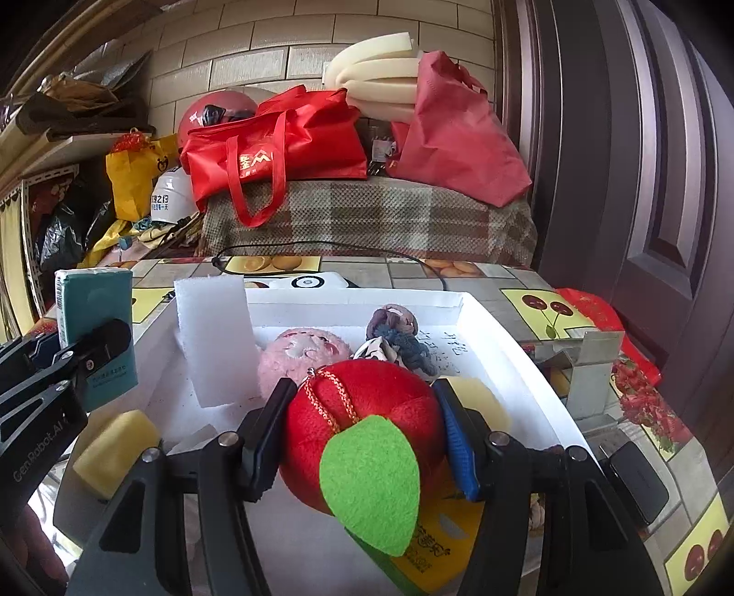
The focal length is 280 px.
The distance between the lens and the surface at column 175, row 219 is 59.4 centimeters.
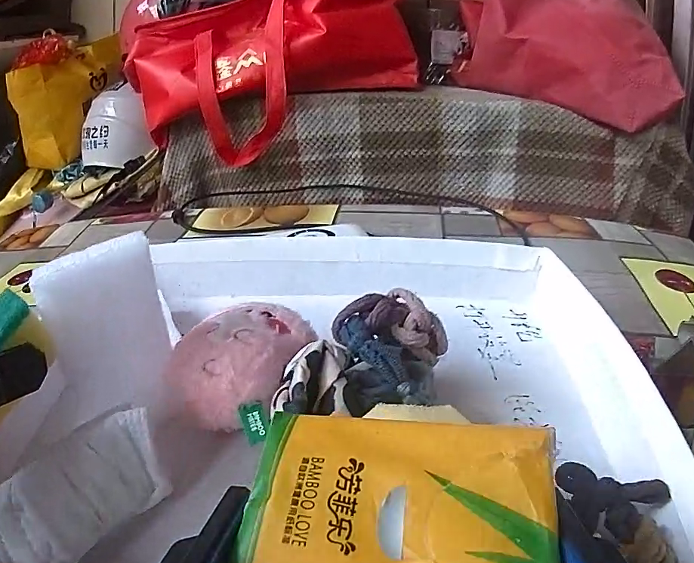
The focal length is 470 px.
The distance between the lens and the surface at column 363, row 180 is 60.2 centimeters.
